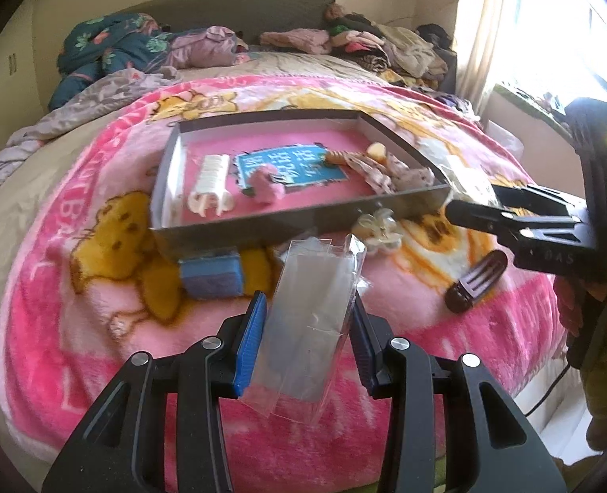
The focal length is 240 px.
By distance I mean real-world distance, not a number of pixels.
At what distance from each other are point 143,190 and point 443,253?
13.42 inches

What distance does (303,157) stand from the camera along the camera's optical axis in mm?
293

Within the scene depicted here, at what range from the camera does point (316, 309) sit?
0.106m

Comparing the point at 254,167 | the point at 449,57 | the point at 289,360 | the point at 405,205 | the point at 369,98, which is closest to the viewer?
the point at 289,360

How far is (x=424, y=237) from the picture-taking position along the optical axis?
238 millimetres

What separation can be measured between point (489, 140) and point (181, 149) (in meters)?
0.721

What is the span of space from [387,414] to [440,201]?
225 millimetres

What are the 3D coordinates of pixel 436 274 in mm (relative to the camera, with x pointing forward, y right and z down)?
(213, 129, 28)

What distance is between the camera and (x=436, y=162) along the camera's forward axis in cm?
34.6

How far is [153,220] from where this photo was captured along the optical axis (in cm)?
15.7

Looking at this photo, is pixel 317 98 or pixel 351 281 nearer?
pixel 351 281

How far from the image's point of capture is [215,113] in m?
0.395

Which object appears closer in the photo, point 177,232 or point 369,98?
point 177,232

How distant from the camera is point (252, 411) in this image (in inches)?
5.05

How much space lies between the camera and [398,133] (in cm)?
41.3

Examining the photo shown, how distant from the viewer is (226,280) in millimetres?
160

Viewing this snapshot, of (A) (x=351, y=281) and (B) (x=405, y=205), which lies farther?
(B) (x=405, y=205)

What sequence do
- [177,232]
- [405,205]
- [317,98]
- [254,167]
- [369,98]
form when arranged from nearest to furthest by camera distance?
[177,232] < [405,205] < [254,167] < [317,98] < [369,98]

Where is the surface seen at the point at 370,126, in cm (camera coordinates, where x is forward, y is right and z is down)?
(35.5, 10.9, -19.5)

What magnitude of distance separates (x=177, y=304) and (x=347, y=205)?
15.5 centimetres

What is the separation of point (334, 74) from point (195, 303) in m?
1.022

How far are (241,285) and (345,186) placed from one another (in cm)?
16.4

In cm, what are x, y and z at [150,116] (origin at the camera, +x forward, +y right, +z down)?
(40.3, -33.7, -28.2)
